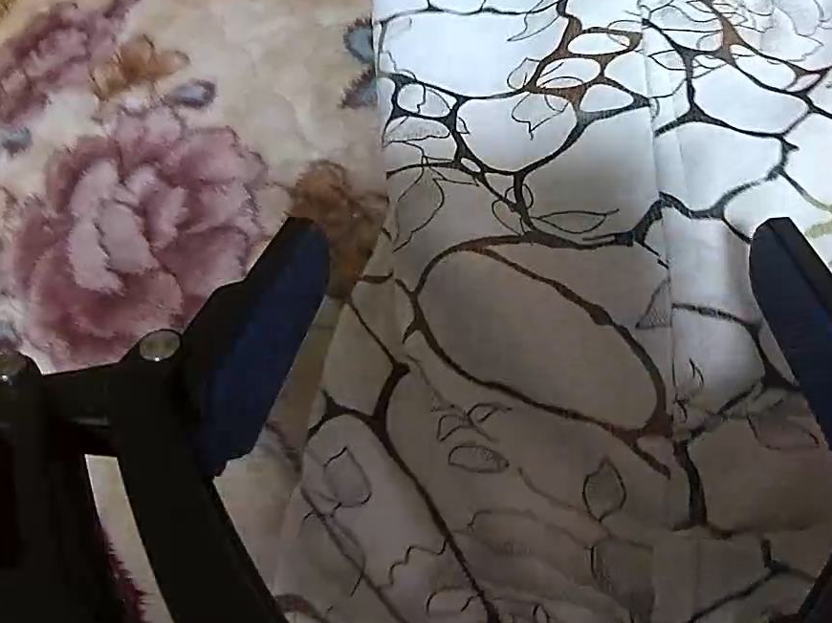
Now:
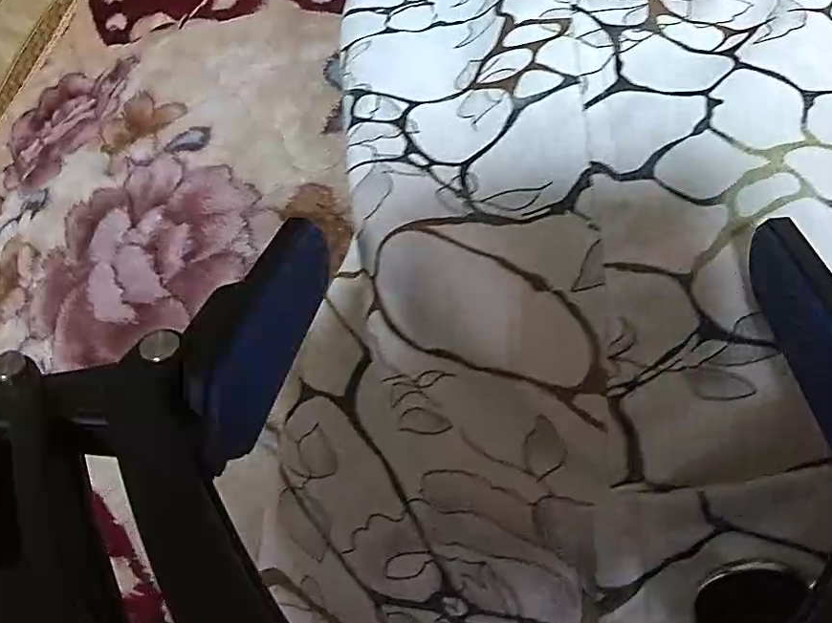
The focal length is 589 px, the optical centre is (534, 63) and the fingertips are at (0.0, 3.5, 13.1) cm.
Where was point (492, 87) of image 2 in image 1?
[552, 94]
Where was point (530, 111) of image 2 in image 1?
[595, 128]
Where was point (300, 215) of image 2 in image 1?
[312, 202]
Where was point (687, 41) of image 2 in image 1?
[760, 76]
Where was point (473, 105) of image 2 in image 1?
[530, 110]
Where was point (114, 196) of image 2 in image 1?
[101, 146]
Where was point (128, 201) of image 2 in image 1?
[117, 154]
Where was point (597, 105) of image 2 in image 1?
[668, 133]
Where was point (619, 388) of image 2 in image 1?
[686, 433]
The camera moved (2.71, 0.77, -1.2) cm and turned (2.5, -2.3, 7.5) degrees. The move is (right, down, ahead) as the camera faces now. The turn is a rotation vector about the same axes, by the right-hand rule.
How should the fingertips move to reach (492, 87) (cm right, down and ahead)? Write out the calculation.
Match in image 1: (552, 94)
Lens distortion: small
Corrected for the turn = (552, 94) rotated by (-2.5, 2.3, -7.5) degrees = (581, 116)
Disparity in x = 581 - 492 = 89 px
Pixels from centre = 581 - 534 = 47 px
Depth = (focal length · move right - pixels from centre · move ahead) / disparity = (589 · 2.71 - 47 · (-1.2)) / 89 = (1596.19 - (-56.4)) / 89 = 1652.59 / 89 = 18.6 cm
Right of the camera = (x - centre x) · depth / focal length = (492 - 534) · 18.6 / 589 = -1.3 cm
Down from the camera = (y - centre y) · depth / focal length = (87 - 63) · 18.6 / 589 = 0.8 cm
From the fingertips = (right, down, depth) - fingertips = (-1.3, 0.8, 18.6) - (0.0, 3.5, 13.1) = (-1.3, -2.7, 5.5) cm
Would closing now pinch that exact spot? no
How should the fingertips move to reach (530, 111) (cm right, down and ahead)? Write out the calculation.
Match in image 1: (595, 128)
Lens distortion: small
Corrected for the turn = (595, 128) rotated by (-2.5, 2.3, -7.5) degrees = (629, 144)
Disparity in x = 629 - 530 = 99 px
Pixels from centre = 629 - 534 = 95 px
Depth = (focal length · move right - pixels from centre · move ahead) / disparity = (589 · 2.71 - 95 · (-1.2)) / 99 = (1596.19 - (-114)) / 99 = 1710.19 / 99 = 17.3 cm
Right of the camera = (x - centre x) · depth / focal length = (530 - 534) · 17.3 / 589 = -0.1 cm
Down from the camera = (y - centre y) · depth / focal length = (111 - 63) · 17.3 / 589 = 1.4 cm
From the fingertips = (right, down, depth) - fingertips = (-0.1, 1.4, 17.3) - (0.0, 3.5, 13.1) = (-0.1, -2.1, 4.2) cm
Would closing now pinch that exact spot? no
